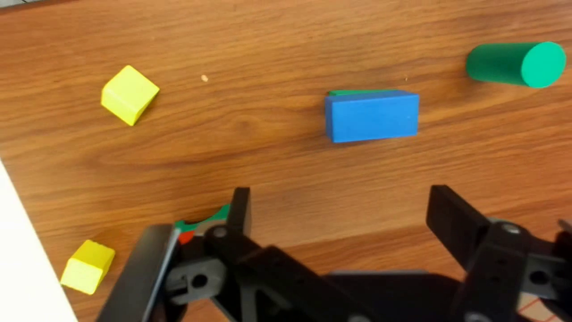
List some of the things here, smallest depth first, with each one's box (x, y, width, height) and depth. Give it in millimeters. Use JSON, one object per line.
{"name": "green cylinder", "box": [466, 42, 100, 46], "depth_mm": 222}
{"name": "blue rectangular block", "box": [325, 90, 94, 53], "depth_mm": 244}
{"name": "yellow cube", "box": [101, 65, 59, 61], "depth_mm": 262}
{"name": "yellow cube", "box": [60, 240, 55, 55], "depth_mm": 291}

